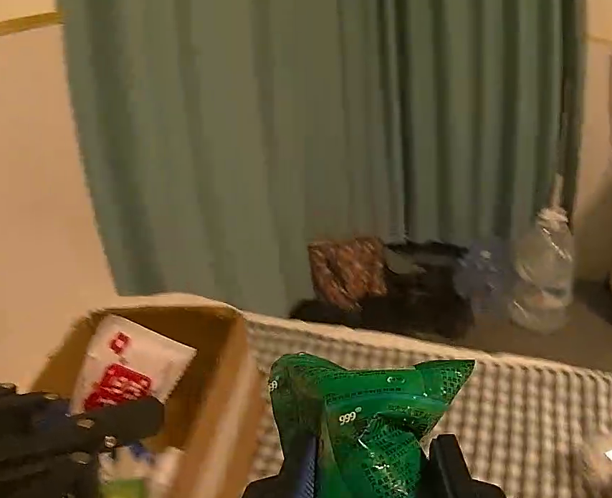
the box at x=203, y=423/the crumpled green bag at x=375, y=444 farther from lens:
the box
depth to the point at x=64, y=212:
68 cm
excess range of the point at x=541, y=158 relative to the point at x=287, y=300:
29 cm
